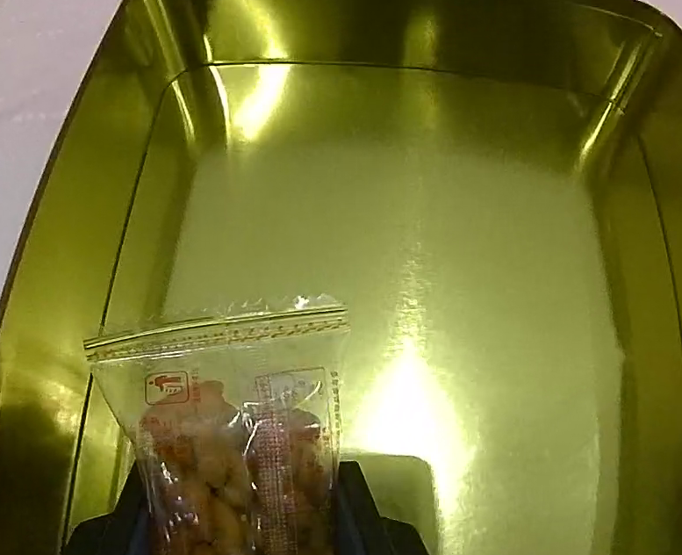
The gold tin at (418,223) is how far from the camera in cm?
15.7

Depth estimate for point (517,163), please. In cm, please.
16.6

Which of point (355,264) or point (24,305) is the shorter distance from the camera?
point (24,305)

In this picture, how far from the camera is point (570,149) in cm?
16.9

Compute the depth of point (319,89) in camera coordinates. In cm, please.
17.5

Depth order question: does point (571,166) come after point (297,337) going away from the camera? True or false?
True

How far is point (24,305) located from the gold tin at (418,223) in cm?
10.7

